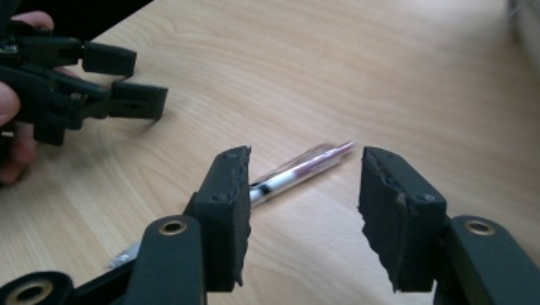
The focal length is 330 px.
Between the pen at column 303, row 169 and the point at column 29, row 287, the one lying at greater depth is the pen at column 303, row 169.
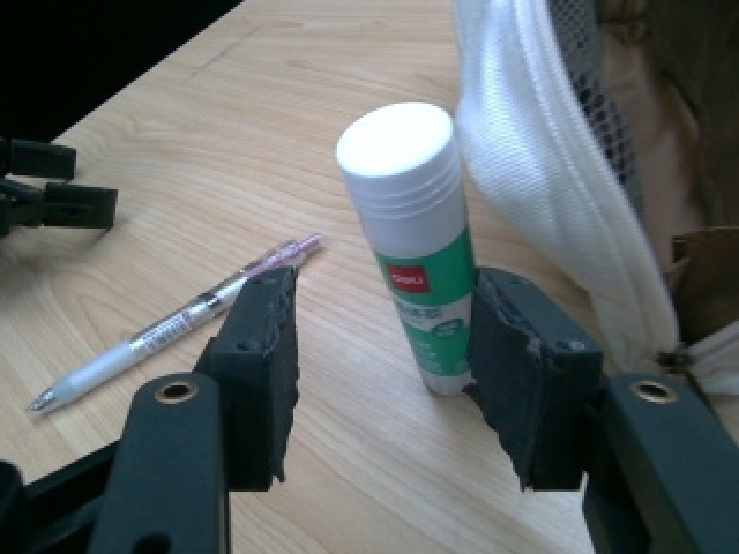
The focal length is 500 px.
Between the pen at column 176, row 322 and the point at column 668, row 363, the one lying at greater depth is the pen at column 176, row 322.
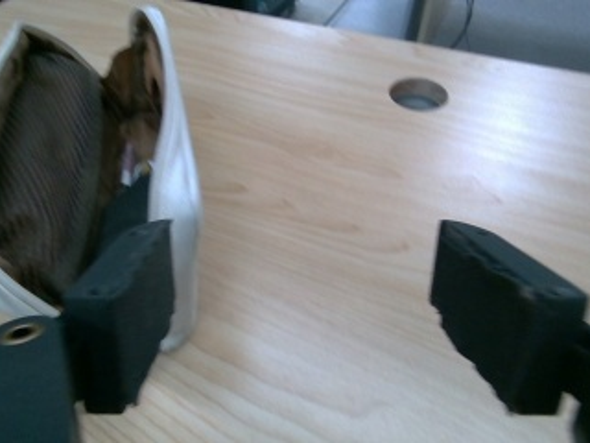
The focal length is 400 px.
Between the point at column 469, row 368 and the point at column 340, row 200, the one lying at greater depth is the point at column 340, row 200.
